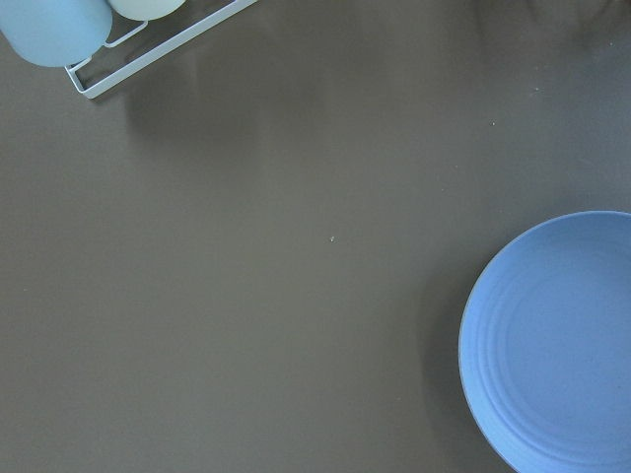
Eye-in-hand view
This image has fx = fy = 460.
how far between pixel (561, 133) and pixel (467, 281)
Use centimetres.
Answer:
15.1 cm
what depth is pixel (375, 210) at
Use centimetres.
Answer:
39.5 cm
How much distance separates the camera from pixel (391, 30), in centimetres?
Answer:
40.8 cm
